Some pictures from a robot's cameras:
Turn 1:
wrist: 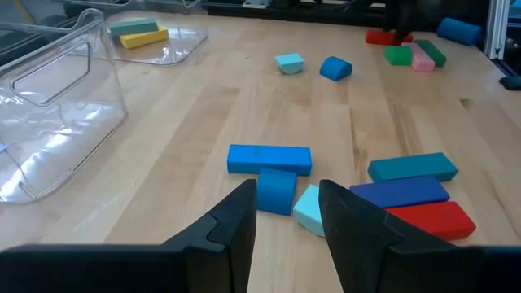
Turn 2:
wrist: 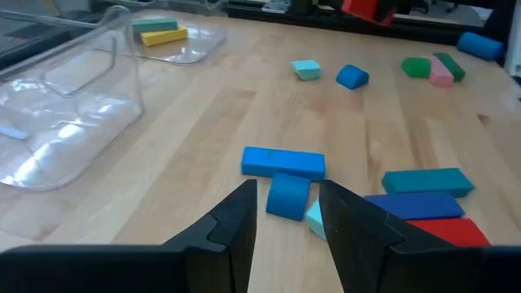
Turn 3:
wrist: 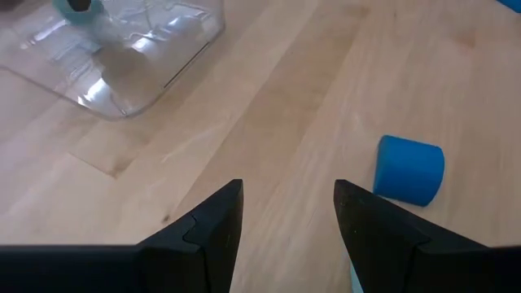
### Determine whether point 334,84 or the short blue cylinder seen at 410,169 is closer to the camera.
short blue cylinder seen at 410,169

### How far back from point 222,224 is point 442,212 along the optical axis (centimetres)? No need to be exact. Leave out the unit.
7

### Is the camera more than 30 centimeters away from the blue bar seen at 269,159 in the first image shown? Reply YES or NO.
NO

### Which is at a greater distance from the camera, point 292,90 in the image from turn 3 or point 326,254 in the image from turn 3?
point 292,90 in the image from turn 3

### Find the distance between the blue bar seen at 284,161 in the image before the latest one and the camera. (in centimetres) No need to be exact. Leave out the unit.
24

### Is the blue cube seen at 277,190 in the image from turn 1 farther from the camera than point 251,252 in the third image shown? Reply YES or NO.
YES

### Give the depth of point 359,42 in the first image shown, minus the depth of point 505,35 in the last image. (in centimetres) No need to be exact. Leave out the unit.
24

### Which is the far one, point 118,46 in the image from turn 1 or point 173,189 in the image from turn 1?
point 118,46 in the image from turn 1

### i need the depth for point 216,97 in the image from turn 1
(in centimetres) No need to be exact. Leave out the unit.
33

